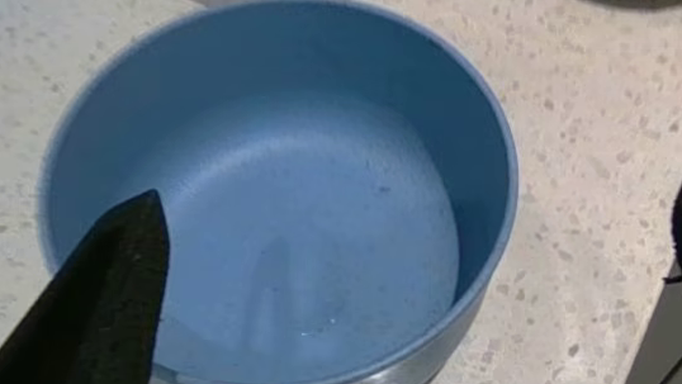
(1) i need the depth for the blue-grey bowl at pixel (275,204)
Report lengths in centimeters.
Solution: 24.9 cm.
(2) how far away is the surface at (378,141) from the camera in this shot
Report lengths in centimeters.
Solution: 24.8 cm.
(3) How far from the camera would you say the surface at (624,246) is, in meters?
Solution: 0.241 m.
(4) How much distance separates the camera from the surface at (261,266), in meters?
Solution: 0.241 m.
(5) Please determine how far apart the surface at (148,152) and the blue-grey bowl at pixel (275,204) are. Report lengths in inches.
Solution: 1.6 in.
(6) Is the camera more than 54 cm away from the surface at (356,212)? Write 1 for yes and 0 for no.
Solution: 0
